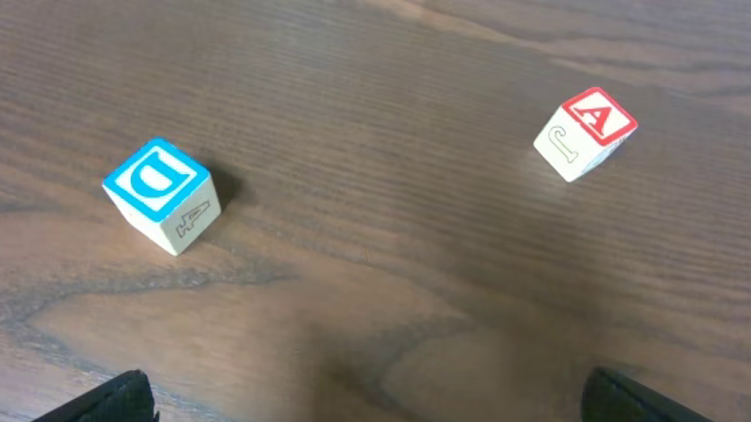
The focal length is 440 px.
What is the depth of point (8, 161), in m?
0.20
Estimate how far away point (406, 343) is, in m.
0.18
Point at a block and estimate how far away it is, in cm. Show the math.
Pixel: (161, 189)
Edges: (130, 158), (203, 231)
Span in the image = √((203 - 130)² + (231 - 158)²) = 103 px
Actual span ≈ 4.0 cm
Distance from the camera = focal length × actual span / span in the image = 440 × 4.0 / 103 = 17.1 cm
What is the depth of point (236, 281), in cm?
18.5
